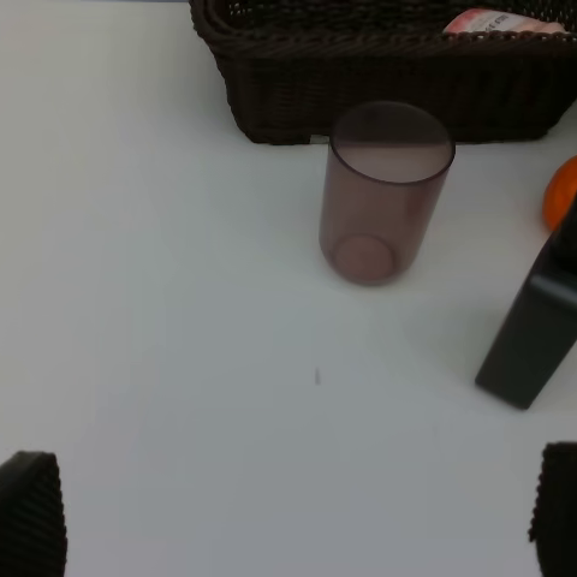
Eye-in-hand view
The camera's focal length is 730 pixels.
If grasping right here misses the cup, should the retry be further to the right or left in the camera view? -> Right
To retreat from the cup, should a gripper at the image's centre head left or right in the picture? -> Left
